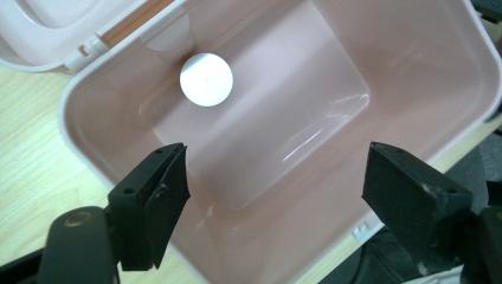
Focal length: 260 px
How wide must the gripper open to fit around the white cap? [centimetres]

3.9 cm wide.

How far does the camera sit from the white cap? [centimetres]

I'd estimate 19.6 cm.

